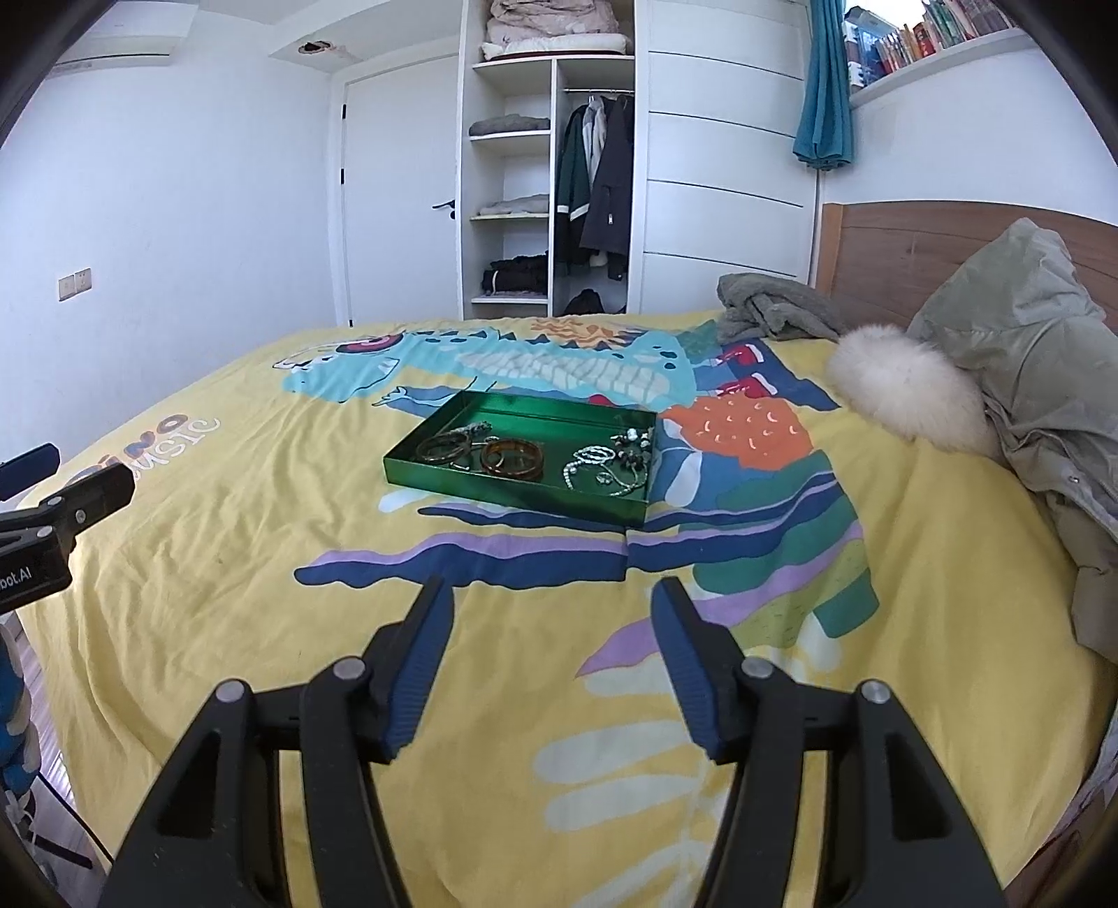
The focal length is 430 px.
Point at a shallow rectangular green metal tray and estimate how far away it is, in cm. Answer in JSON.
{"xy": [490, 489], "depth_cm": 44.6}
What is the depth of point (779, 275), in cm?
137.5
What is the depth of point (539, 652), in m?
0.29
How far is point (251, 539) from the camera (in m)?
0.39
